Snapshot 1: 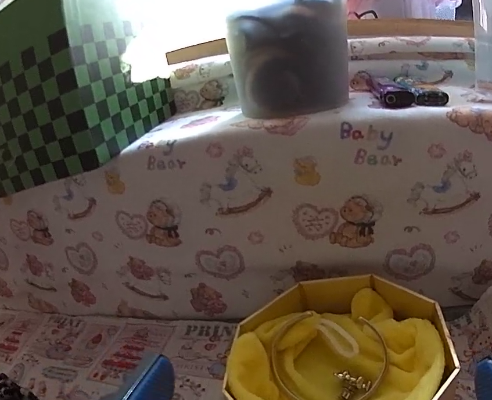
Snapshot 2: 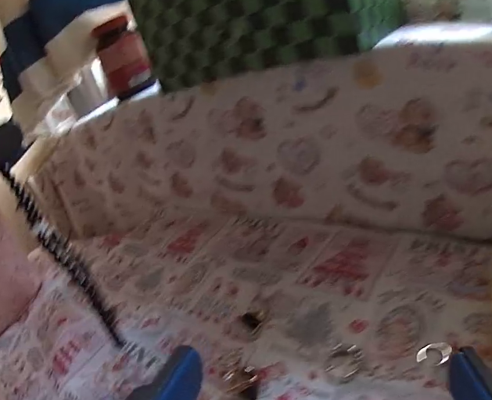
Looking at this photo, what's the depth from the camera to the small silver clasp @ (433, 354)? 6.2 inches
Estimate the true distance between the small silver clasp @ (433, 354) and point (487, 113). 5.8 inches
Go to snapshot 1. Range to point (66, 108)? 7.9 inches
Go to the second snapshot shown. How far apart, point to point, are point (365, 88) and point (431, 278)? 5.2 inches
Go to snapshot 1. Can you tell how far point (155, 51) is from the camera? 11.4 inches
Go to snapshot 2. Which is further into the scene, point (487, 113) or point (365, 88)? Point (365, 88)
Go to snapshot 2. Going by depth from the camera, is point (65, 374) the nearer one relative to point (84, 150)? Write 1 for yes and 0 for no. 1
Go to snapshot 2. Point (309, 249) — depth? 11.0 inches
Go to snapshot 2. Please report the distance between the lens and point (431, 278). 8.0 inches
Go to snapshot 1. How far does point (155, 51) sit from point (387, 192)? 8.9 inches
